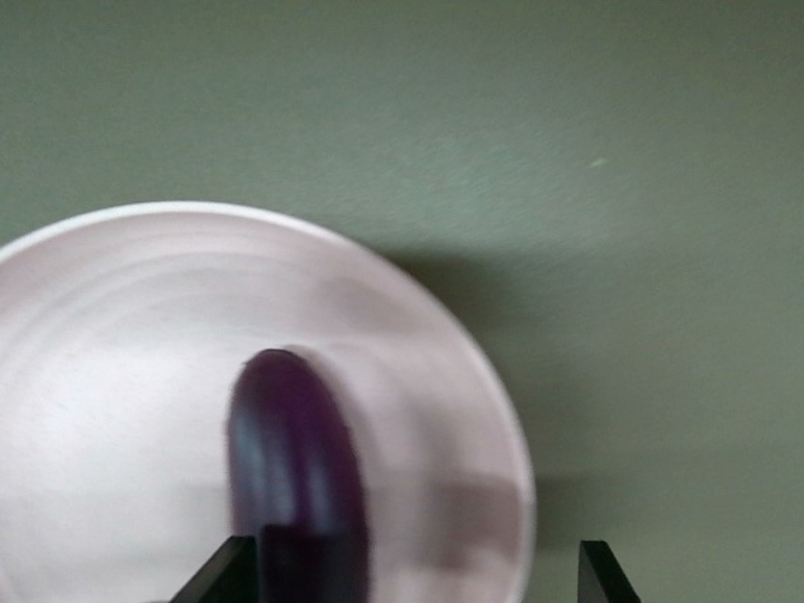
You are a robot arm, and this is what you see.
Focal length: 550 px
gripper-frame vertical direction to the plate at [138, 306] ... up
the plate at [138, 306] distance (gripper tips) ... 12 centimetres
